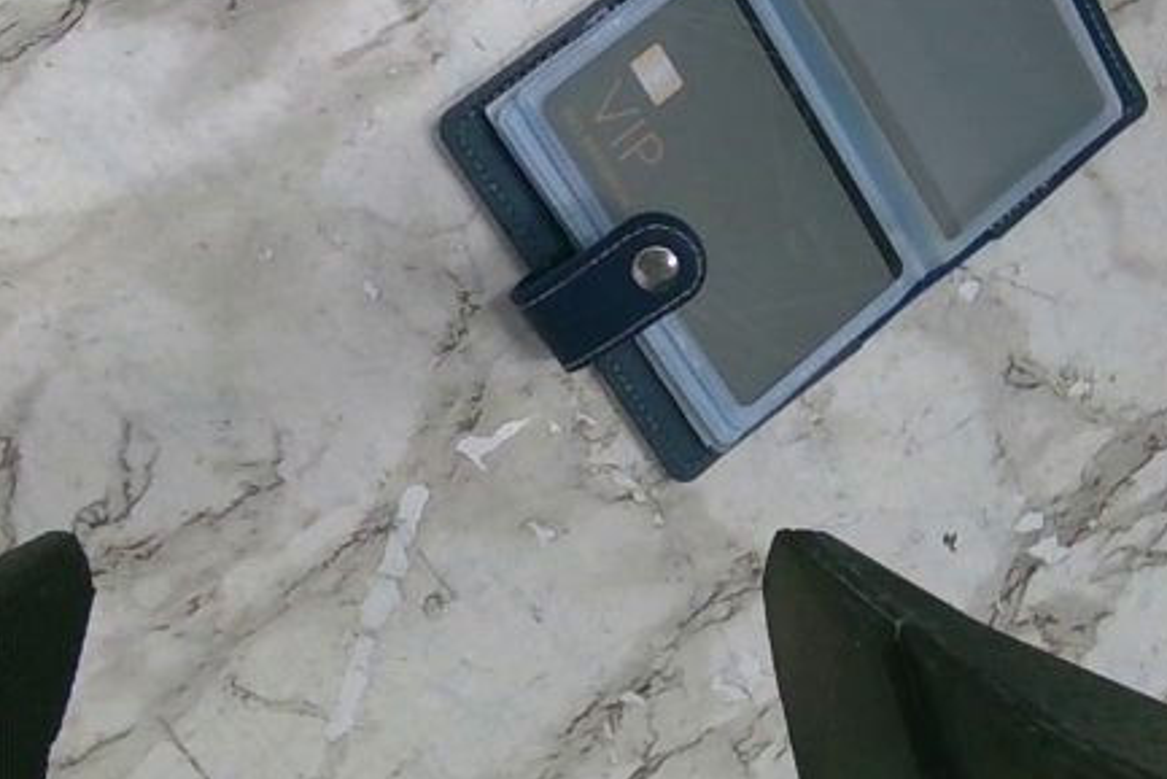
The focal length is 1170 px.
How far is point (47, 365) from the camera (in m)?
0.24
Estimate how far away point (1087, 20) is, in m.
0.29
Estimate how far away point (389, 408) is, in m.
0.26
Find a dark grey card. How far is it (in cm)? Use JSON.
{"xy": [683, 119], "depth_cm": 25.8}
